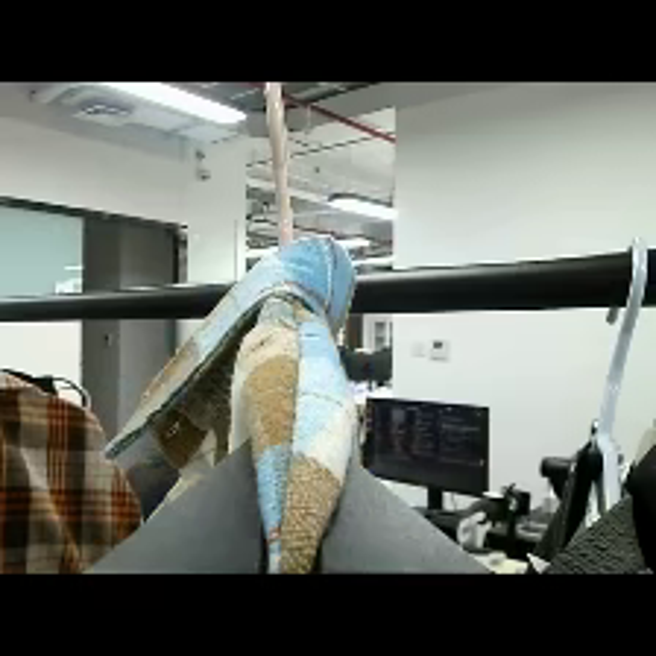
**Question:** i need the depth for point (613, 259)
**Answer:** ~0.342 meters.

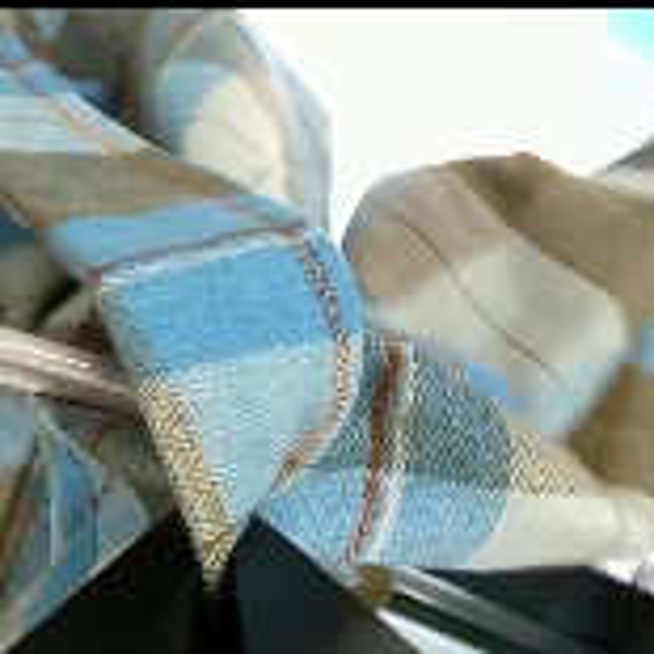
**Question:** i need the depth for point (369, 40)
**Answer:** ~0.454 meters.

